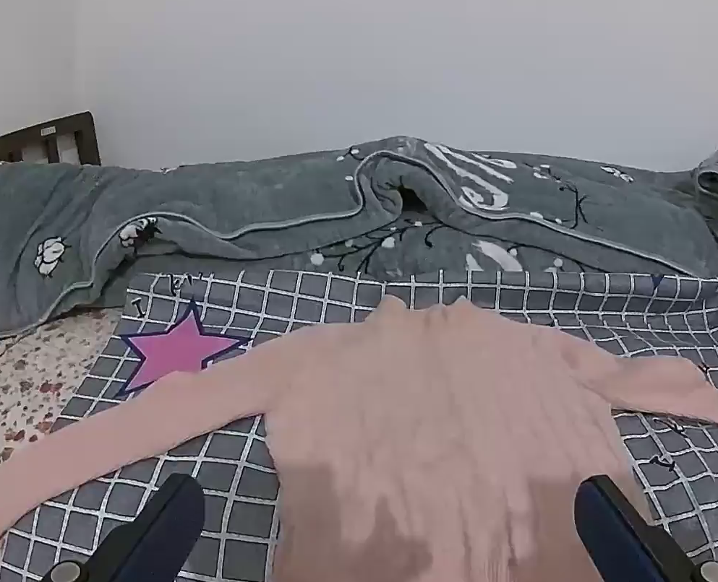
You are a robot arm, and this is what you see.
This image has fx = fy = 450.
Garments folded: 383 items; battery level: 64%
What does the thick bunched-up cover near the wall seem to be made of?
It seems to be made of a soft, plush fleece fabric.
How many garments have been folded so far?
383 items
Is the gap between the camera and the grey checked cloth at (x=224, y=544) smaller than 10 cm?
no
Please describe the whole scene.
A pink long-sleeved top lies spread out on a dark grey checked cloth with a pink star on it. Behind it is a bunched-up grey blanket with plant designs, against a plain pale wall. Two dark gripper fingers reach in from the bottom of the view.
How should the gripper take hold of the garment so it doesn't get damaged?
Pinch gently, without stretching the knit.
